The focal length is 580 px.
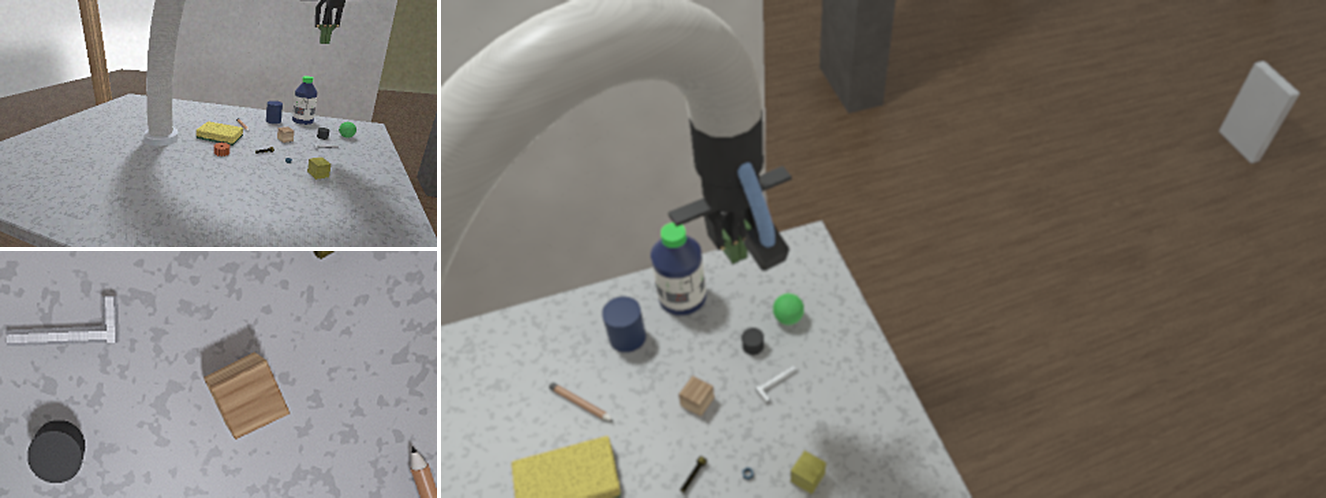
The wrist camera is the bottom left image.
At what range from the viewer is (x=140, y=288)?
1.025ft

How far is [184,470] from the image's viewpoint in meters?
0.334

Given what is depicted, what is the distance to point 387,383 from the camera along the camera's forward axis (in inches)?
13.49

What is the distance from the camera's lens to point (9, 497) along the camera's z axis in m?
0.321

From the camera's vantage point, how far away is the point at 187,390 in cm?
32.6

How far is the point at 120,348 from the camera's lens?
1.038ft
